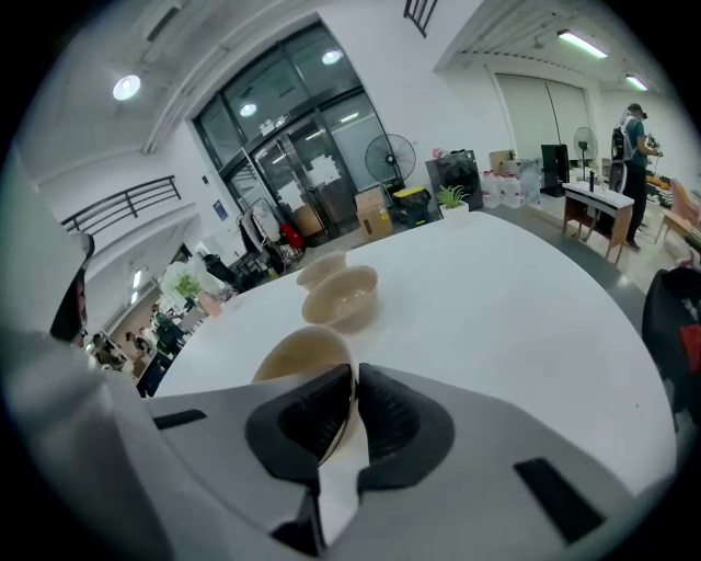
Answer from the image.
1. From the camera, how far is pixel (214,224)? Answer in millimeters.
3698 millimeters, roughly.
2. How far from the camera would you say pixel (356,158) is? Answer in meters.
Around 3.009 meters.
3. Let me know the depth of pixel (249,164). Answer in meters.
3.142 meters or so.
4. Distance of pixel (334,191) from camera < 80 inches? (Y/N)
N
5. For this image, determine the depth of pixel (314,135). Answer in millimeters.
Roughly 2734 millimeters.
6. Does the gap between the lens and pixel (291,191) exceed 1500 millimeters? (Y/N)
Y
